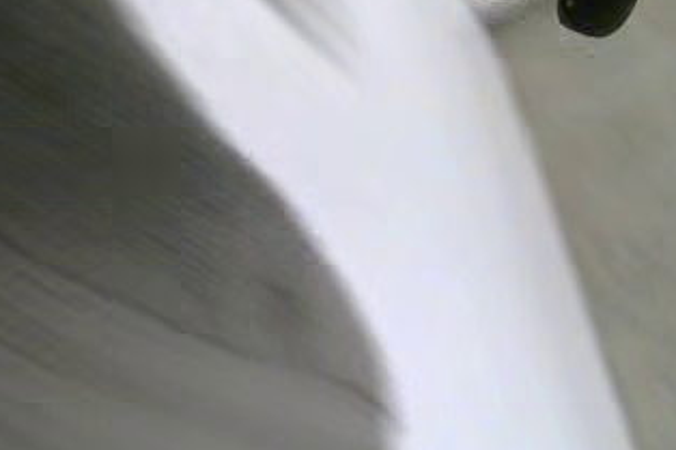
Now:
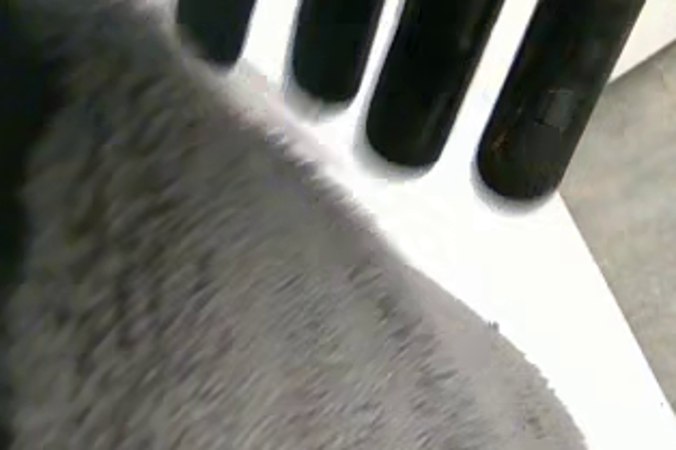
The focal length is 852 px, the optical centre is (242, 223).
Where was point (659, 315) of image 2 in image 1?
[585, 206]
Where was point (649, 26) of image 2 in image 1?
out of view
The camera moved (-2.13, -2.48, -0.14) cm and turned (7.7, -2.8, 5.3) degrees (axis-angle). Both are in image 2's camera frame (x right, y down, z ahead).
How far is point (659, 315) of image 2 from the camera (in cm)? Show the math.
Match in image 1: (585, 206)
Lens distortion: small
Without the rotation = (585, 206) rotated by (-7.7, 2.8, -5.3) degrees = (638, 287)
Disparity in y = 287 - 315 = -28 px
Pixels from centre = 287 - 223 = 64 px
Depth = (focal length · move down - pixels from centre · move ahead) / disparity = (852 · (-2.48) - 64 · (-0.14)) / (-28) = (-2112.96 - (-8.96)) / (-28) = -2104 / (-28) = 75.1 cm
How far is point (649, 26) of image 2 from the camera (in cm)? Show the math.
Match in image 1: out of view, so can't triangulate
Estimated depth ≈ 81.2 cm
